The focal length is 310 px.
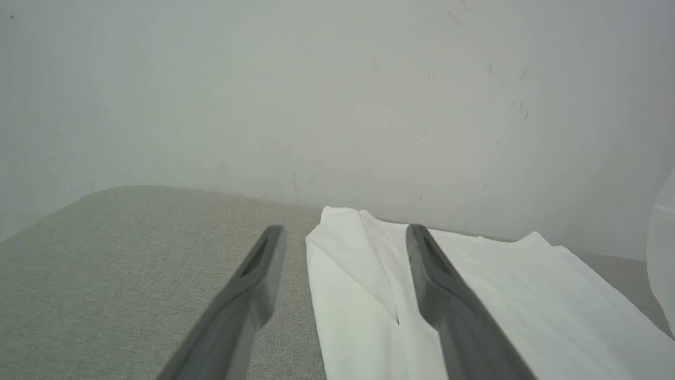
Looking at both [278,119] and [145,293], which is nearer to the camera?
[145,293]

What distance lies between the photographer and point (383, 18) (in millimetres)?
505

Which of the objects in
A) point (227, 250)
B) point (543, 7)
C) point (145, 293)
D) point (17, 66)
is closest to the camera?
point (145, 293)

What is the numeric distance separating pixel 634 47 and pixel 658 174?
28.6 centimetres

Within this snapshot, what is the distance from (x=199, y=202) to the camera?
46.6cm

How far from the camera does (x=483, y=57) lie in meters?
0.517

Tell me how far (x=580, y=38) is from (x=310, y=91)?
48.3cm

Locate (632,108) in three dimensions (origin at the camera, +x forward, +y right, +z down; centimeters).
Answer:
(53.1, 56.1, -15.7)

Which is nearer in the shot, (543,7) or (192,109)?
(543,7)

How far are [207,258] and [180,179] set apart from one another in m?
0.403

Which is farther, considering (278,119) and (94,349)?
(278,119)

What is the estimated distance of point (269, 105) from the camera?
0.587m

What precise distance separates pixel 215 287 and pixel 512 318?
11.47 inches

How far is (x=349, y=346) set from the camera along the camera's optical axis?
24.2 cm

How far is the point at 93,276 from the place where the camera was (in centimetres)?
29.6

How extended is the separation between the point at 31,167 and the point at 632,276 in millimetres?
1155

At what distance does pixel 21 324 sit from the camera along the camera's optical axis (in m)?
0.241

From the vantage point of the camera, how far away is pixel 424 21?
1.644ft

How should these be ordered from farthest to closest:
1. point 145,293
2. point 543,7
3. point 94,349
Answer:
point 543,7, point 145,293, point 94,349

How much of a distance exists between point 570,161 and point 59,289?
800mm

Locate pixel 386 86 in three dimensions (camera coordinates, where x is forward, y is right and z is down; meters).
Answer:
(0.553, 0.088, -0.188)

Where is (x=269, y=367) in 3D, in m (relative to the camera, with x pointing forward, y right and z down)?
(0.228, -0.050, 0.131)

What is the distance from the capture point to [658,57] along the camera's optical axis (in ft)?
1.606
